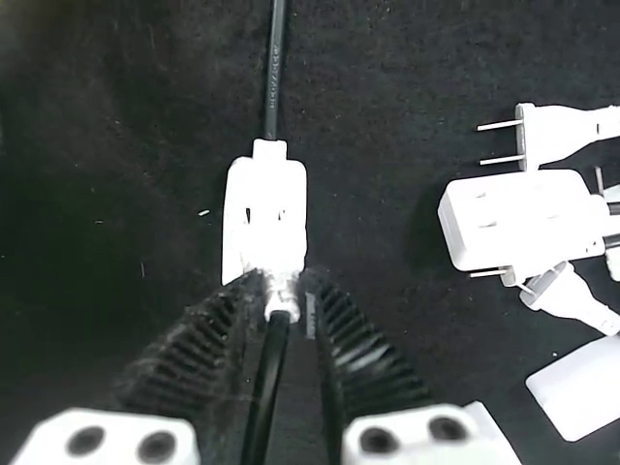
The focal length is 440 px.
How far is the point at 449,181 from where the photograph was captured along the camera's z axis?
0.560 feet

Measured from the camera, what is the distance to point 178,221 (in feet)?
0.568

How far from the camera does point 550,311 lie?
18.2 centimetres

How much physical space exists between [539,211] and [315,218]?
7.9 centimetres

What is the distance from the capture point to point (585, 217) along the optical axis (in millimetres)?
151

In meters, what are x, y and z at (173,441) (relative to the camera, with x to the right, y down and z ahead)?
(-0.021, 0.034, 0.071)

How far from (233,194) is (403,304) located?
0.292 feet

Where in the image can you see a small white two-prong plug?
(282, 295)

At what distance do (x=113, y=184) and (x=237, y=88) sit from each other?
6.0 centimetres

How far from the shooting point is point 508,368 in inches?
8.21

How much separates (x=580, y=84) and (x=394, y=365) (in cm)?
13.2

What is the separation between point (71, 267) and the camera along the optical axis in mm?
179

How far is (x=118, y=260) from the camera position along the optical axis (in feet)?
0.587

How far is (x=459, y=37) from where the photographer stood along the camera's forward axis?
0.494 ft

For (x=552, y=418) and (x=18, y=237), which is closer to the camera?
(x=18, y=237)

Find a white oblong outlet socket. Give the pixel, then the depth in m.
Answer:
(263, 214), 0.153 m

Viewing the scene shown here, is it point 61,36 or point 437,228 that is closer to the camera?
point 61,36

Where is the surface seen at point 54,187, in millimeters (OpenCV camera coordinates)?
(-94, -15, 166)

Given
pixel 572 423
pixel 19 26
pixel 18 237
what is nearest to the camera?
pixel 19 26
